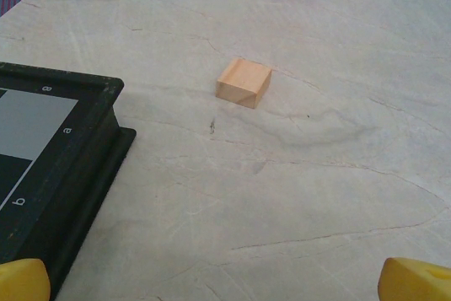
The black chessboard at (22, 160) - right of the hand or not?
No.
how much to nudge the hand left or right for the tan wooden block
0.022 m to the right.
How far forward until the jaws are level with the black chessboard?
0.059 m.
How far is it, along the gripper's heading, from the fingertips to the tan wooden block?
0.151 m.
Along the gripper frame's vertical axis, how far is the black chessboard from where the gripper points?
0.007 m up.
